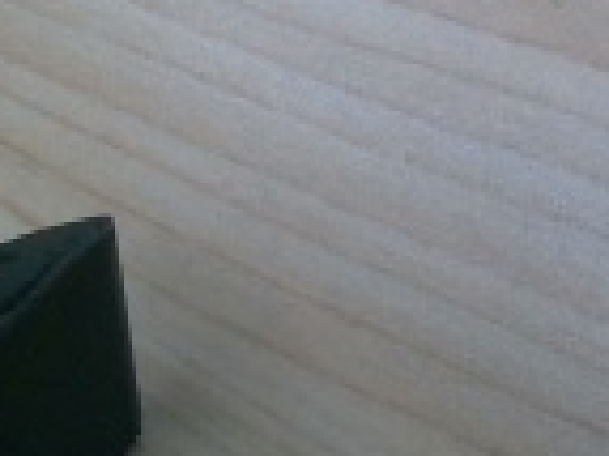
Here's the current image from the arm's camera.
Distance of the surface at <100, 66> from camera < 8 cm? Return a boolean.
false

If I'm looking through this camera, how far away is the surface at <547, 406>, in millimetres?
101 mm

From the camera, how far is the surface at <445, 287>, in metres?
0.109 m

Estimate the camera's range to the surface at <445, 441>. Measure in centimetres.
10.2 cm

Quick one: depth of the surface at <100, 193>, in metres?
0.123 m

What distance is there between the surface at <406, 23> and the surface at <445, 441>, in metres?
0.056 m

